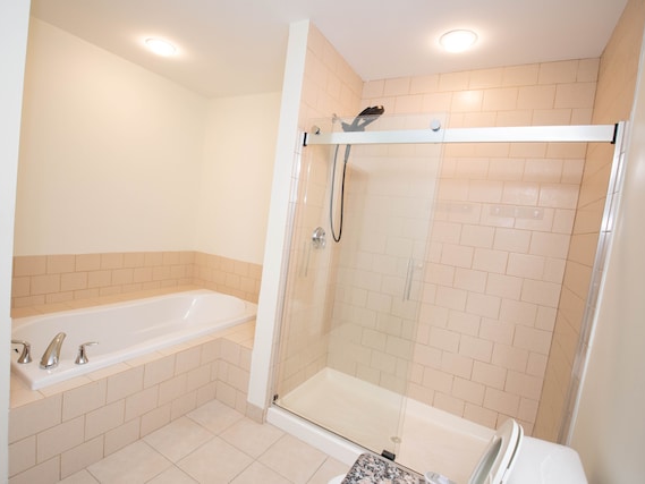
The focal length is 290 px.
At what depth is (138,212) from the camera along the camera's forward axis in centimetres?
252

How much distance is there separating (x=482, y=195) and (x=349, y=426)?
5.68 feet

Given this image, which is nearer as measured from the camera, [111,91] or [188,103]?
[111,91]

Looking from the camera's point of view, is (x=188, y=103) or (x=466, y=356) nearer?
(x=466, y=356)

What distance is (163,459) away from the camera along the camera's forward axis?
1.47 meters

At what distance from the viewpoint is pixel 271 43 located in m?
1.91

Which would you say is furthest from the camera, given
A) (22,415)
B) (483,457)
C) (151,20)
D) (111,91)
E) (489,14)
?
(111,91)

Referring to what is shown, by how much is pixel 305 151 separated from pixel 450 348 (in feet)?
5.57

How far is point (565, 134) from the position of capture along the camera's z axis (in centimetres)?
128

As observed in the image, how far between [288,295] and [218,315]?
48.3 inches

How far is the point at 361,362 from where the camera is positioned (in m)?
2.13

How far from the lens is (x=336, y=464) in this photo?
161 cm

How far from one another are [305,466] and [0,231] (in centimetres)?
171

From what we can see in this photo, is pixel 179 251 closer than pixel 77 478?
No

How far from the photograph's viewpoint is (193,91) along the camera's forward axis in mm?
2789

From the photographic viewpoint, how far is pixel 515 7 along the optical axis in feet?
4.70

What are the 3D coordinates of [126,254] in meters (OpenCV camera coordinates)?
(-1.75, 0.11, 2.47)

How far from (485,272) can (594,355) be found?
0.88 m

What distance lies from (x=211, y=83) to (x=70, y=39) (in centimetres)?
100

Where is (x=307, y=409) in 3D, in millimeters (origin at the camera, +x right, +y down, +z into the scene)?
(-104, 1101, 1885)

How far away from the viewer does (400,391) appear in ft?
5.99

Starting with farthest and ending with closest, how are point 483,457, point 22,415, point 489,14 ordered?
point 489,14 → point 22,415 → point 483,457

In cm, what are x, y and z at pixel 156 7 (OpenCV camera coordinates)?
(-98, -138, 164)
